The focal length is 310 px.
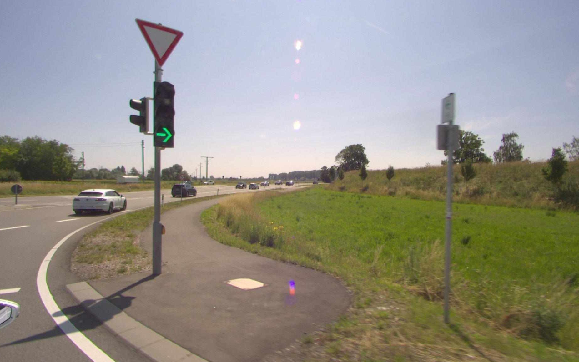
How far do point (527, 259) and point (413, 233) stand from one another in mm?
5952

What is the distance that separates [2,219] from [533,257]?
921 inches

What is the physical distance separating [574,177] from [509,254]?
3249cm

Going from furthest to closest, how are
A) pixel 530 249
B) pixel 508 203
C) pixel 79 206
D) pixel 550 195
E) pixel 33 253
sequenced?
pixel 508 203 > pixel 550 195 > pixel 79 206 > pixel 530 249 > pixel 33 253

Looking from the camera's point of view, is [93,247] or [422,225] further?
[422,225]

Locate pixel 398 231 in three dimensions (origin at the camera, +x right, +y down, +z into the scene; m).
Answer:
(6.36, 2.84, 17.86)

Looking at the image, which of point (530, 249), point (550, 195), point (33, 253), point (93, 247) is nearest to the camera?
point (33, 253)

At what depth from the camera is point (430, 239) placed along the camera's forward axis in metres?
15.5

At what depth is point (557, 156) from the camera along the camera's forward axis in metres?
34.3

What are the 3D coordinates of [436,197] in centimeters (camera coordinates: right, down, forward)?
(2347, 252, 4866)

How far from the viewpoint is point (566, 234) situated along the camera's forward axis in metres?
18.6

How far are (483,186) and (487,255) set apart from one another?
3801 centimetres

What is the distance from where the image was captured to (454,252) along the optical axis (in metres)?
13.7

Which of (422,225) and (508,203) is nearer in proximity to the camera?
(422,225)

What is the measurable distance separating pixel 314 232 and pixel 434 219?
42.8 ft

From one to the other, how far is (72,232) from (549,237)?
908 inches

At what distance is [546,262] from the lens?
12.1 metres

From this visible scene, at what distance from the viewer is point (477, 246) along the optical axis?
1499 centimetres

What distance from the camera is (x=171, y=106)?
18.5 ft

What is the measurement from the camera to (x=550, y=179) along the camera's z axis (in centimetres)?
3462

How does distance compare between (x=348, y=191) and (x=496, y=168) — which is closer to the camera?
(x=496, y=168)

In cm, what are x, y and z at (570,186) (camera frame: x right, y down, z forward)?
(3198, 59, 3469)

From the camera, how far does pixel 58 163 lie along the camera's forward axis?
42.7 metres
